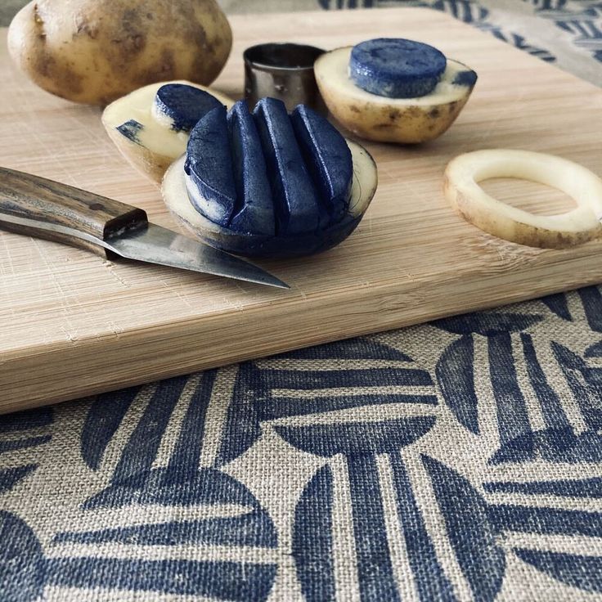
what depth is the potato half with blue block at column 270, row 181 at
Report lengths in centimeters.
~32.2 centimeters

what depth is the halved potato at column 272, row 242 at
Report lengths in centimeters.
~31.6 centimeters

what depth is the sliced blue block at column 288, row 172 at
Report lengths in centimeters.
~31.9 centimeters

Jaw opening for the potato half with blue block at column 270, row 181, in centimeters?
~6.1 centimeters

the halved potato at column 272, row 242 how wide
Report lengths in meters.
~0.054 meters

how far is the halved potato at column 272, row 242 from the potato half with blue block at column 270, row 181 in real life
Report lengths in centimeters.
~1.9 centimeters

